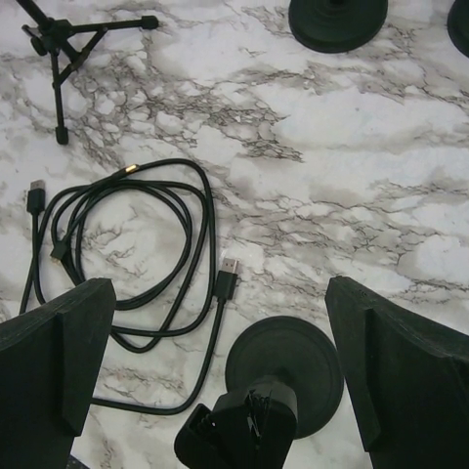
1. You're trying to reach the tripod at column 51, row 34. Move left or right?
The tripod at column 51, row 34 lies to the gripper's left.
2. how far do the fingers have to go forward to get to the tripod at column 51, row 34
Report lengths in m.
Measured along the approach axis, the fingertips are short of the tripod at column 51, row 34 by 0.376 m.
3. Is the round-based stand at column 283, row 347 still farther away than 0.04 m along the line the tool tip is pointing? Yes or no?
Yes.
4. Give the horizontal offset in the image from the fingertips to the round-based stand at column 283, row 347. Report lengths in m.
For the fingers to line up with the round-based stand at column 283, row 347, the hand should shift 0.052 m to the right.
